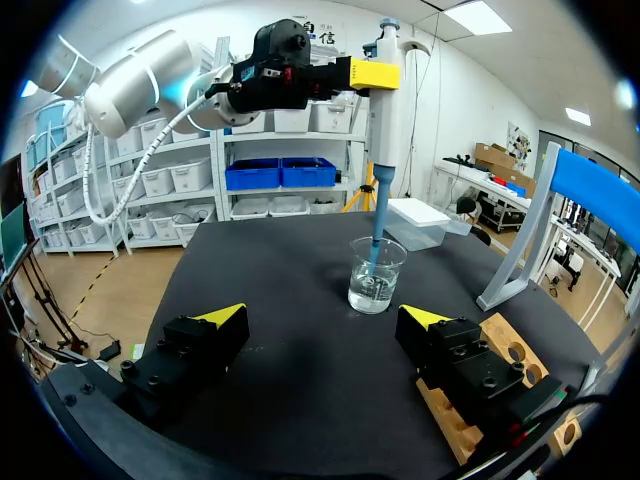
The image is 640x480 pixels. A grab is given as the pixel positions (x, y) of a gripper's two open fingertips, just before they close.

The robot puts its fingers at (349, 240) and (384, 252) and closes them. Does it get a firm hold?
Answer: No

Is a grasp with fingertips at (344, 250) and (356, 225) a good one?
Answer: No

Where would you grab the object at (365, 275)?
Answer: [[366, 216], [391, 235]]

